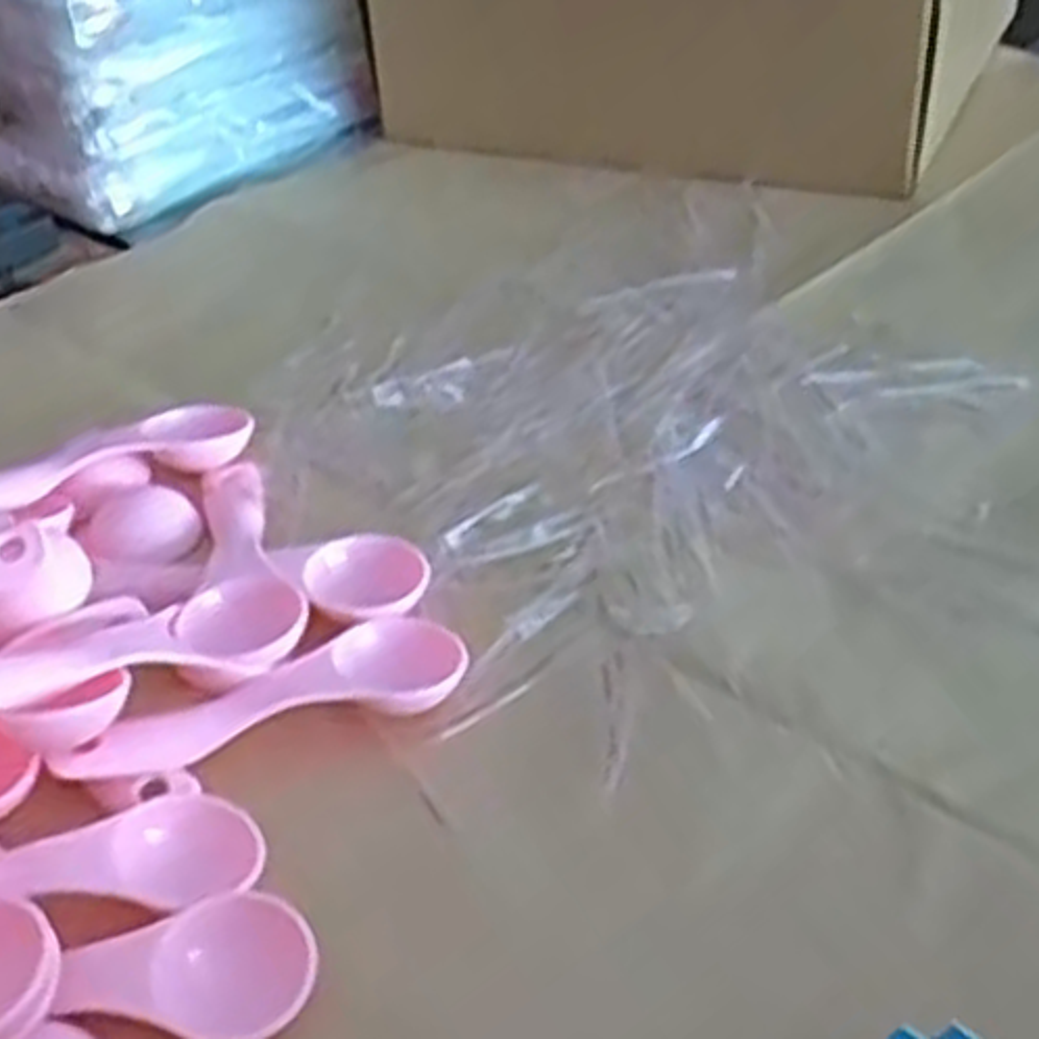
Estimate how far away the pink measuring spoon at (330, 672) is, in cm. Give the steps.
Edges: (47, 759), (468, 661)
Actual size across the view ≈ 11.6 cm
Size in pixels = √((468 - 47)² + (759 - 661)²) = 432 px
Focal length ≈ 1500 px
Depth = focal length · actual size / size in pixels = 1500 · 11.6 / 432 = 40.3 cm
